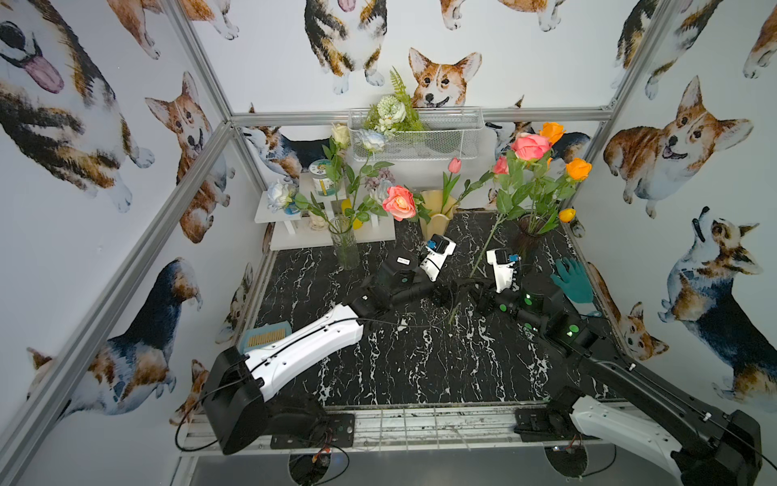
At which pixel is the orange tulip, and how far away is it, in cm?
(566, 216), 80.7 cm
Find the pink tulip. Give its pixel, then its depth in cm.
(454, 165), 90.5 cm
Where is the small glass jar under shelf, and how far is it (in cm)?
(315, 223), 118.0 cm
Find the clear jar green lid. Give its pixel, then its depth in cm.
(322, 184), 93.4 cm
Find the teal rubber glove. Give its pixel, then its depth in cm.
(572, 276), 103.1 cm
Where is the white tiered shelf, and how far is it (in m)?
(322, 210), 1.097 m
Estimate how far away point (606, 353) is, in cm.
51.0
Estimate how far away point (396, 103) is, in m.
0.808
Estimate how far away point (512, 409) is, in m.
0.788
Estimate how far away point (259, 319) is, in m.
0.949
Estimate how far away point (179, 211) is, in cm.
69.8
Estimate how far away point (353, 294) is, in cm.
56.8
